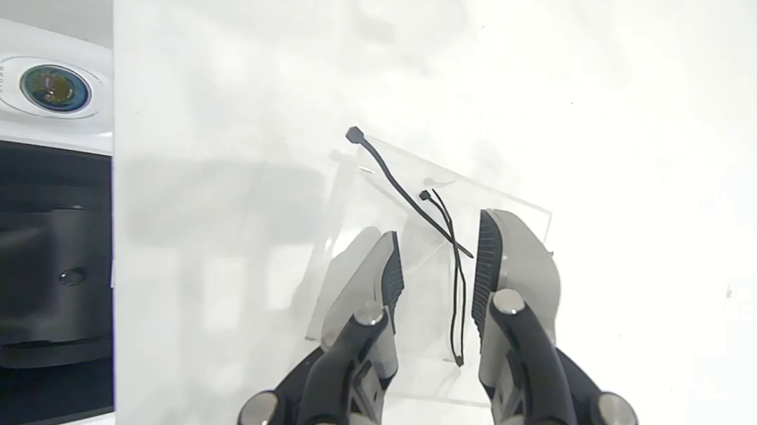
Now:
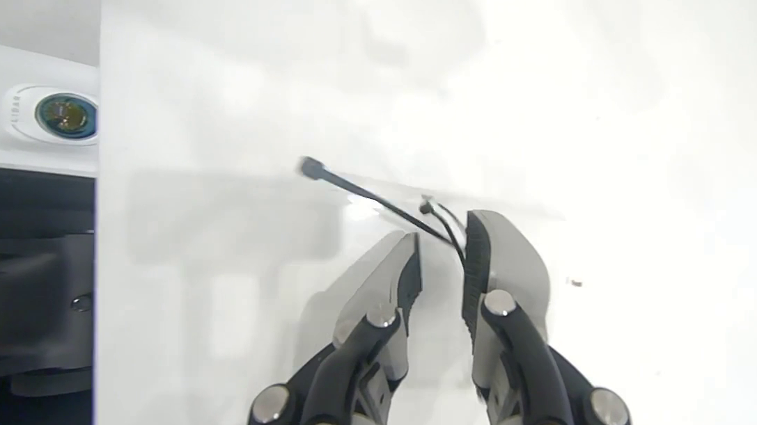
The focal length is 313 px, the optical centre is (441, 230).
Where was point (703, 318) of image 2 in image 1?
[664, 291]
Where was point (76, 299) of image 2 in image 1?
[64, 273]
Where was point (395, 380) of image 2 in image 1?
on the gripper
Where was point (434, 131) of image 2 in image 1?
[419, 108]
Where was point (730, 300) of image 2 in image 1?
[689, 275]
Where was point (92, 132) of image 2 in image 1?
[81, 105]
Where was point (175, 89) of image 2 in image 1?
[177, 58]
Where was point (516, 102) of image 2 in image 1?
[497, 84]
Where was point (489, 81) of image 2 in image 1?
[472, 63]
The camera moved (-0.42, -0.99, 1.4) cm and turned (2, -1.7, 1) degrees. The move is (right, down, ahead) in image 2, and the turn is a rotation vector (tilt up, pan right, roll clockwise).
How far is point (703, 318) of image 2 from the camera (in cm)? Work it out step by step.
Same point in image 1: (664, 291)
Lens distortion: small
With the camera's turn undone = (664, 291) rotated by (-2, 1.7, -1) degrees = (681, 300)
Shift in x = 681 - 703 = -22 px
Pixels from centre = 681 - 441 = 240 px
Depth = (focal length * move right - pixels from centre * move ahead) / shift = (313 * (-0.42) - 240 * 1.4) / (-22) = (-131.46 - 336) / (-22) = -467.46 / (-22) = 21.2 cm
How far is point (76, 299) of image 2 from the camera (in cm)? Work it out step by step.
Same point in image 1: (64, 273)
Lens distortion: small
With the camera's turn undone = (64, 273) rotated by (-2, 1.7, -1) degrees = (85, 289)
Shift in y = 289 - 299 = -10 px
Pixels from centre = 289 - 230 = 59 px
Depth = (focal length * move down - pixels from centre * move ahead) / shift = (313 * (-0.99) - 59 * 1.4) / (-10) = (-309.87 - 82.6) / (-10) = -392.47 / (-10) = 39.2 cm
